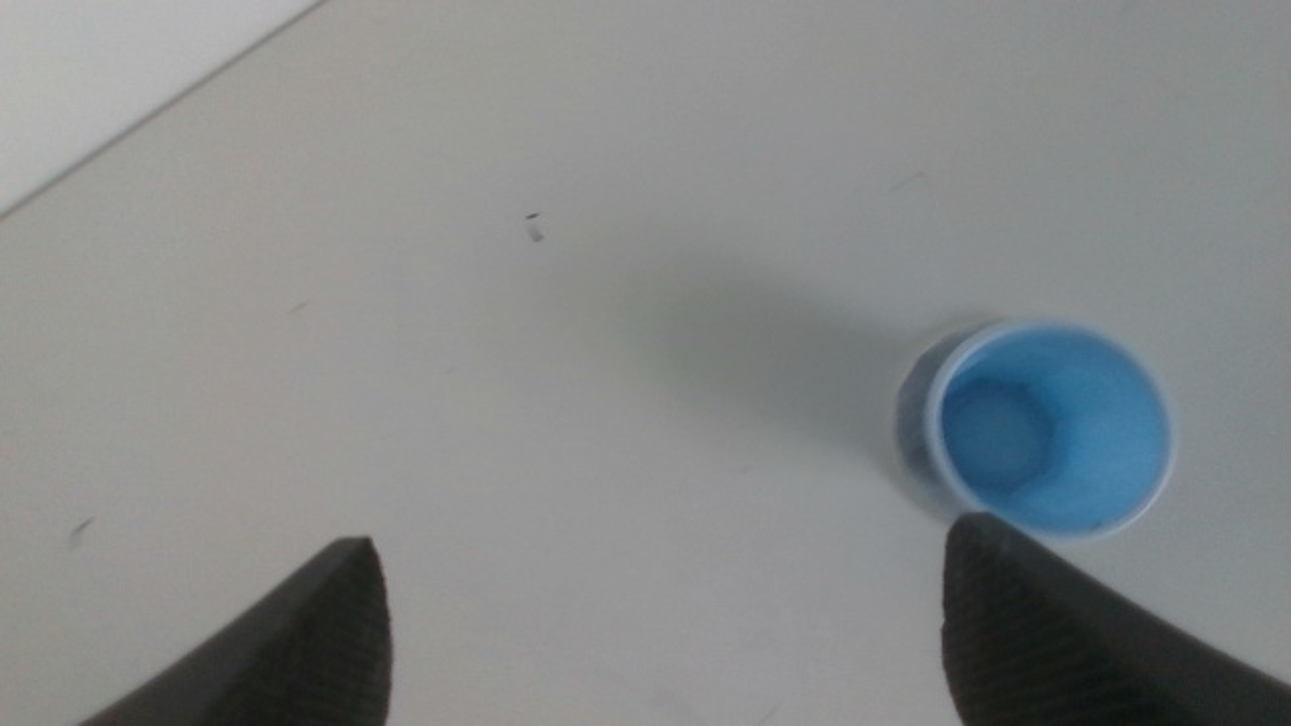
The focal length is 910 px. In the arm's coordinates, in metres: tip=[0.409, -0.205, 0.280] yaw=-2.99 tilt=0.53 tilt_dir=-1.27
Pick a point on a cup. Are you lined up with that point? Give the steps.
Cup: pixel (1051, 428)
Going straight down, the gripper lands at: (720, 538)
Error right in the image ≈ 0.129 m
Error up in the image ≈ 0.039 m
Image right, in the arm's axes = (cos(yaw), sin(yaw)) = (cos(-2.99), sin(-2.99)) = (-0.989, -0.151)
Image up, in the arm's axes = (-sin(yaw), cos(yaw)) = (0.151, -0.989)
Move = error right * image right + error up * image up = 0.129 * (-0.989, -0.151) + 0.039 * (0.151, -0.989) = (-0.122, -0.058) m
Target = tip + move = (0.409, -0.205) + (-0.122, -0.058) = (0.287, -0.263) m
Distance to move = sqrt((-0.122)^2 + (-0.058)^2) = 0.135 m
Lined up (within 0.02 m)? 0.135 >= 0.02, so no
